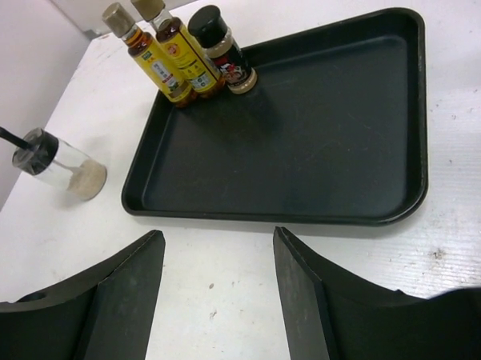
Question: Figure out whether the dark bottle at <180, 46> lies left or right of the hand.
Answer: left

Question: Is the robot's tool lined up with the black cap at <206, 24>, allowing 4 cm of error? Answer yes or no.
Answer: yes

Question: From this vantage point, how far off is the black cap at <206, 24>?
Answer: 33.4 cm

Question: In this image, is the plain black tray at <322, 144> less than 30 cm from the tips of the fingers? Answer yes or no.
Answer: yes

